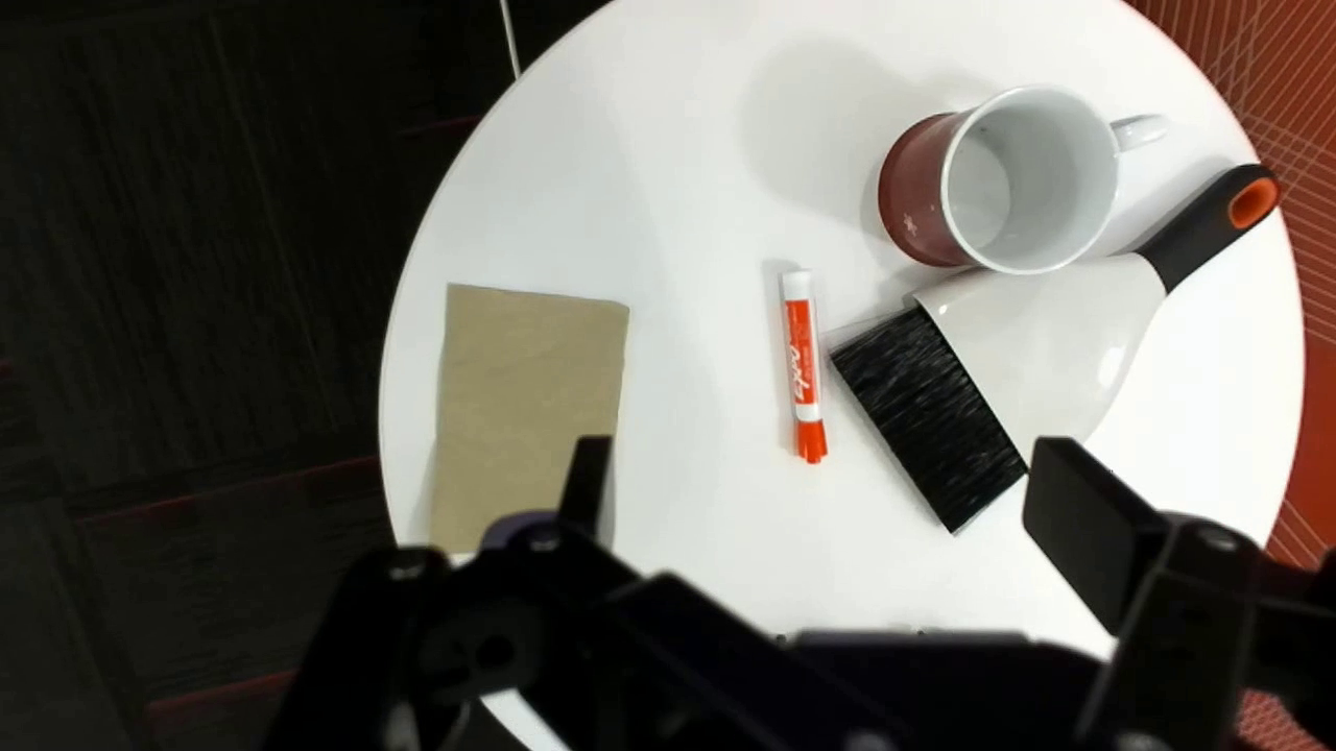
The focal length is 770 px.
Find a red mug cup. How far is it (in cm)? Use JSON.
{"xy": [999, 173], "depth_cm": 46.1}
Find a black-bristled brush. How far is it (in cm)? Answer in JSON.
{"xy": [976, 377], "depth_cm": 46.2}
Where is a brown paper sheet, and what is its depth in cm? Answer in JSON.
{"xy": [535, 345], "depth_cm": 45.7}
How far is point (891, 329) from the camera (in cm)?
46.0
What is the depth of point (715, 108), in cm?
44.3
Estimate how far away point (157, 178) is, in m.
1.063
